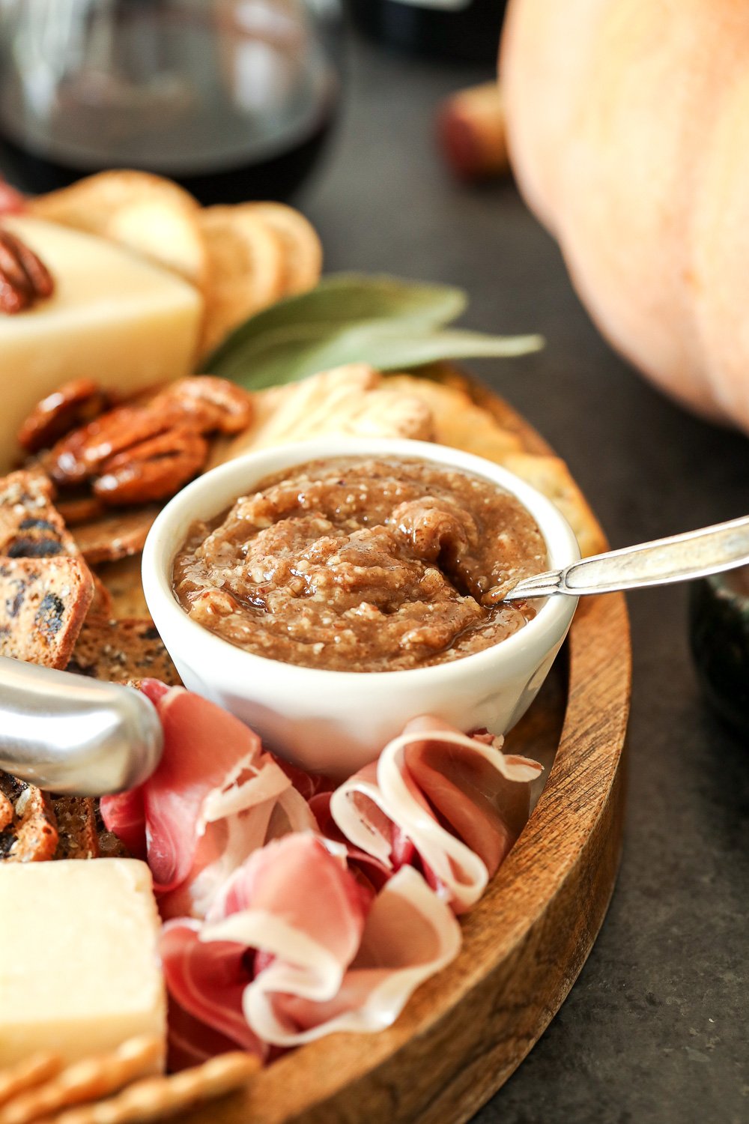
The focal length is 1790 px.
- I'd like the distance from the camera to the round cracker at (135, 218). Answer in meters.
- Somewhere near 0.514 m.
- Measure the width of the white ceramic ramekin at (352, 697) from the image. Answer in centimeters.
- About 7.8 cm.
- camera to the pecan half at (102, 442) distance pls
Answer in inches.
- Somewhere near 17.3 in.
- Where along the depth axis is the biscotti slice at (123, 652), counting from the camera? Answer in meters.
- I'd estimate 0.388 m.
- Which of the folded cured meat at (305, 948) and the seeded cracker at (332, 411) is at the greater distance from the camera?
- The seeded cracker lies farther out.
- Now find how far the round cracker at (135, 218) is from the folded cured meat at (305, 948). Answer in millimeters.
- Around 268 mm.
